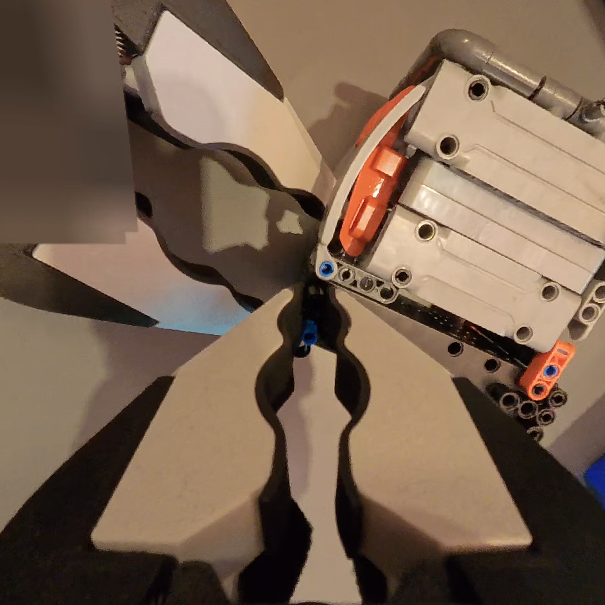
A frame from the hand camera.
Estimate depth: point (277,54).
21.4 cm

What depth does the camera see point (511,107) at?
12.9 cm

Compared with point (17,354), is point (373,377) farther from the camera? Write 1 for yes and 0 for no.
0

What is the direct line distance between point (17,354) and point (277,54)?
18.9 cm

